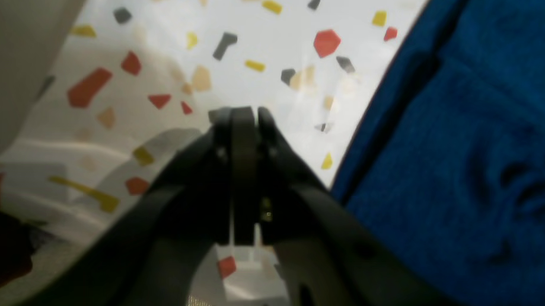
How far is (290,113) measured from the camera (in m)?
0.159

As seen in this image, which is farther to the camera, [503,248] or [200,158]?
[503,248]

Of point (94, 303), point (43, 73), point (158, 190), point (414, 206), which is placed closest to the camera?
point (94, 303)

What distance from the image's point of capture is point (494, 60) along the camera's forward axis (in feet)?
0.564

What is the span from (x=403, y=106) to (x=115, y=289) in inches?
6.01

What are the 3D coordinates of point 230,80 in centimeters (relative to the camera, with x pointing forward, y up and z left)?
(15.3, 3.5, 2.1)

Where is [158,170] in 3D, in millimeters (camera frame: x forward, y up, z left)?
(144, -8, 53)

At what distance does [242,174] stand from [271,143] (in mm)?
14

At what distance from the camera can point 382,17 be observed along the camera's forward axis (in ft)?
0.545

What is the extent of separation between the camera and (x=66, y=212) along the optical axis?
0.122 meters

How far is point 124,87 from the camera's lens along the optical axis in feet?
0.453

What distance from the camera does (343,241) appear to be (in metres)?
0.068

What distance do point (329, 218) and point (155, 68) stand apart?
10.9cm

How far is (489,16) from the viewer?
0.172 meters

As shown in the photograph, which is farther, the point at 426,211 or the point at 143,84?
the point at 426,211

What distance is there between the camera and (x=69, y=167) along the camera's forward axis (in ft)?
0.423

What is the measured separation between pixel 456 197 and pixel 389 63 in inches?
2.93

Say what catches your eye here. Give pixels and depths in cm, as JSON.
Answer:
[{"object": "t-shirt", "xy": [507, 167], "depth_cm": 17.2}, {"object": "bare table", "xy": [241, 8], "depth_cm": 15.2}]
